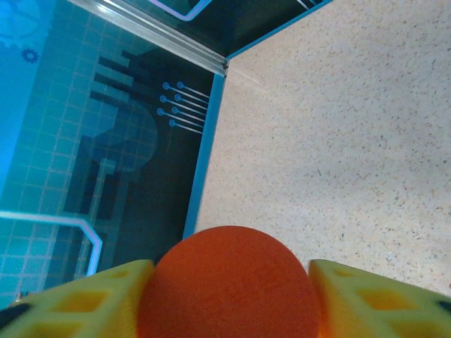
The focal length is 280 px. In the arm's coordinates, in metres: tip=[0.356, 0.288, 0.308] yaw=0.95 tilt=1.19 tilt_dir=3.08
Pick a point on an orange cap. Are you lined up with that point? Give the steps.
Orange cap: pixel (229, 282)
Spot straight below the gripper: (230, 274)
Offset right in the picture ~ 0.012 m
Offset up in the picture ~ -0.003 m
Picture right, in the arm's axes = (cos(yaw), sin(yaw)) = (cos(0.95), sin(0.95)) = (0.582, 0.813)
Picture up, in the arm's axes = (-sin(yaw), cos(yaw)) = (-0.813, 0.582)
Move = offset right * picture right + offset up * picture up = 0.012 * (0.582, 0.813) + (-0.003) * (-0.813, 0.582) = (0.009, 0.008) m
Goal = tip + move = (0.356, 0.288) + (0.009, 0.008) = (0.365, 0.296) m
Length of the move = sqrt(0.009**2 + 0.008**2) = 0.012 m
Lined up (within 0.02 m)? 0.012 < 0.02, so yes
